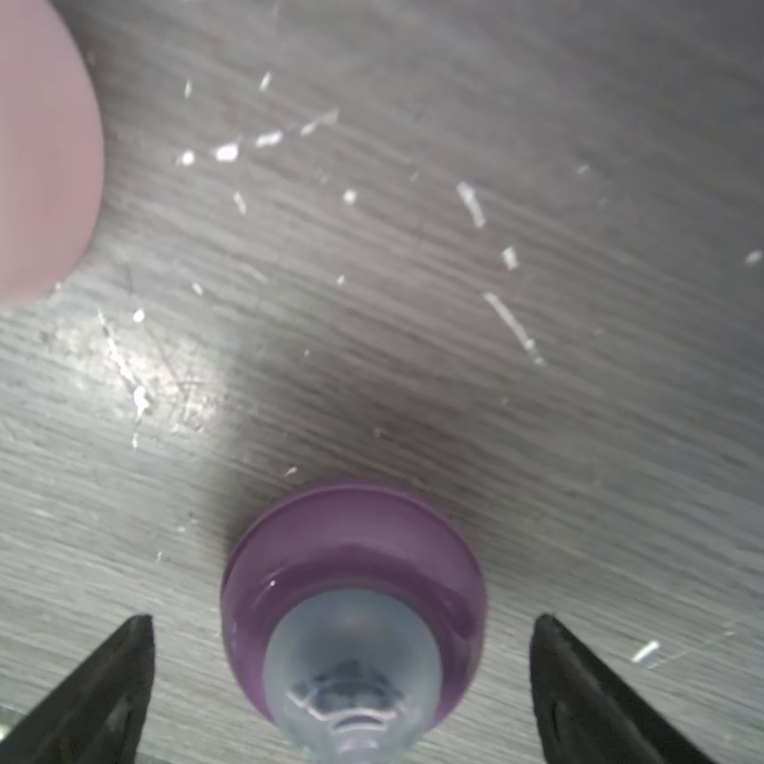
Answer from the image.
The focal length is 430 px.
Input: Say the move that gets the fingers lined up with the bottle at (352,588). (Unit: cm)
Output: Right by 0.0 centimeters, up by 1.4 centimeters.
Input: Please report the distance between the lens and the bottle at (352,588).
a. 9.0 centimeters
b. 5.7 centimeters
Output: a
